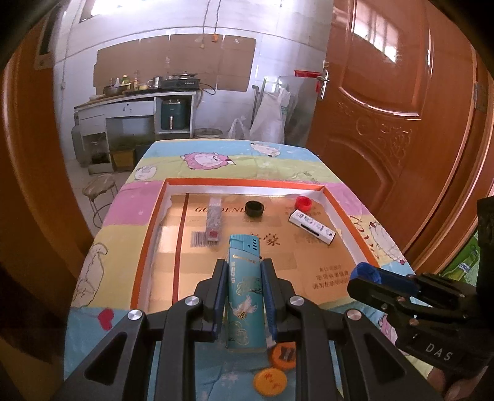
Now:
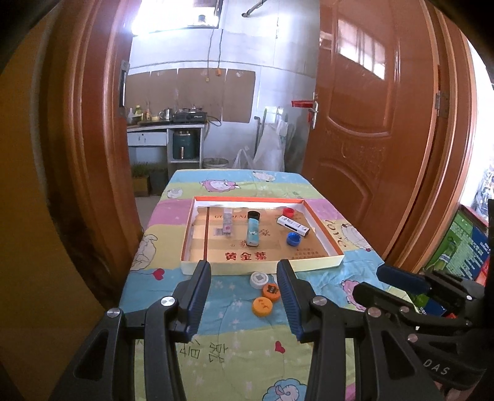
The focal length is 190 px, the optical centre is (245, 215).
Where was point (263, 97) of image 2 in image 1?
[263, 66]
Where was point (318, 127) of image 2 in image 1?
[328, 98]
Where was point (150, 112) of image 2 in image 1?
[138, 81]
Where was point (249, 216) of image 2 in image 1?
[248, 210]
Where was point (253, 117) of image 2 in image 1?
[251, 86]
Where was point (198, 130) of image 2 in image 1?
[189, 97]
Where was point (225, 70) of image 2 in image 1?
[222, 36]
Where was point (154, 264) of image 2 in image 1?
[101, 299]
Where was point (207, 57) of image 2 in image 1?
[203, 23]
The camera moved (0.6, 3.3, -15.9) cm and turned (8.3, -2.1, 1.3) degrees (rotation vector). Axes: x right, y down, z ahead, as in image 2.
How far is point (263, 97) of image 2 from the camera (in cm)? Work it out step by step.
Match in image 1: (263, 66)
Lens distortion: too large to triangulate
Depth ≈ 192.5 cm
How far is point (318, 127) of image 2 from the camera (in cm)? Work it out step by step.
Match in image 1: (328, 98)
Lens distortion: too large to triangulate
Depth ≈ 101.6 cm
